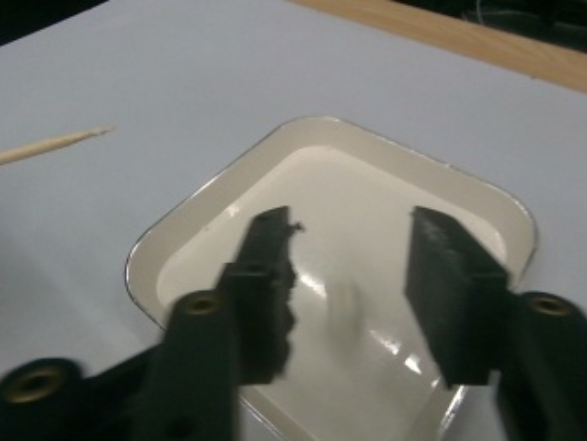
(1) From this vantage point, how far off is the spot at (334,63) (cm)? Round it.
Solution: Around 31 centimeters
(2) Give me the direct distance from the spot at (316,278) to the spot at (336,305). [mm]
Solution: Around 17 millimeters
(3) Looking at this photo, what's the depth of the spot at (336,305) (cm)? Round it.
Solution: Around 18 centimeters
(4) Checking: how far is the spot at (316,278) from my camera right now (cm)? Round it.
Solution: Around 19 centimeters
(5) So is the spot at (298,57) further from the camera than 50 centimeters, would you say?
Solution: Nope
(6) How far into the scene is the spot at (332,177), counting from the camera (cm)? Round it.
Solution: Around 23 centimeters
